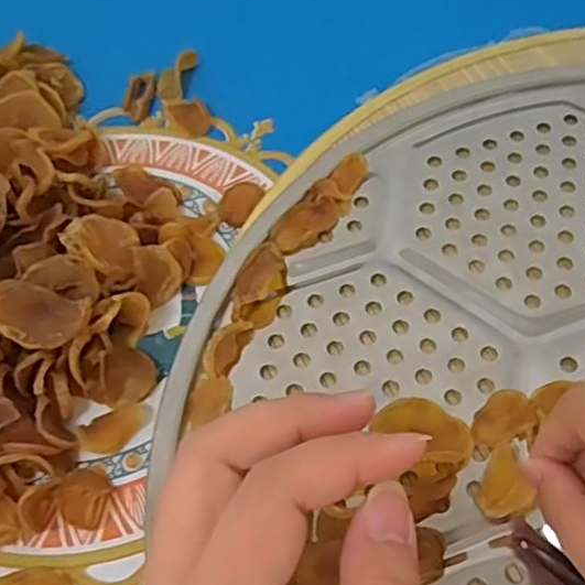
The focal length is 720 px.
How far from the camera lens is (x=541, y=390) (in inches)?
12.10

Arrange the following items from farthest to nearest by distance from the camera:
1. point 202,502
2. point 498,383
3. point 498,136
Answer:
point 498,136, point 498,383, point 202,502

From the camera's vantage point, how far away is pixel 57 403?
1.086ft

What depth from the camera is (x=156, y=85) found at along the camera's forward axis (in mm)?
449

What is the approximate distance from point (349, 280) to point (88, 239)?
12.8 centimetres

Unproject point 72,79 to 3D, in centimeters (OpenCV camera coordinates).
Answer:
(-12.6, -12.2, 44.6)

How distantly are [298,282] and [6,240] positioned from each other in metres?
0.141

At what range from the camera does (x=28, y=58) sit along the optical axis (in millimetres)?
456

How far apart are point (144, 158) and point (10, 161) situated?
7.1 cm

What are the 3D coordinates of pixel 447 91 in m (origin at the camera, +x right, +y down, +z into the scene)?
(0.091, -0.115, 0.422)

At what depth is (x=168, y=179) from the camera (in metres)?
0.409

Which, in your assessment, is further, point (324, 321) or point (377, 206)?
point (377, 206)

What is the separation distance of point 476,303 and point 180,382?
14.4 centimetres

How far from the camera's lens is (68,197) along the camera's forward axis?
37.4cm

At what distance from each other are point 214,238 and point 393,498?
0.233 meters

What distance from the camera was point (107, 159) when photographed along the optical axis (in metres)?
0.419

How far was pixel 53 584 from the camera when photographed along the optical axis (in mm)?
298

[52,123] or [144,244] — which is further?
[52,123]

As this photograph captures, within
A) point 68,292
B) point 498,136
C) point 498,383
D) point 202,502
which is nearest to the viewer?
point 202,502

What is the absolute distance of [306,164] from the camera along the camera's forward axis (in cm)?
40.4

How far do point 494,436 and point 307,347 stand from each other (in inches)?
3.71

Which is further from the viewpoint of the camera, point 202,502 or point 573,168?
point 573,168

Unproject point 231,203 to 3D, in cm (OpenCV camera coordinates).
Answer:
(-3.2, -4.7, 39.7)
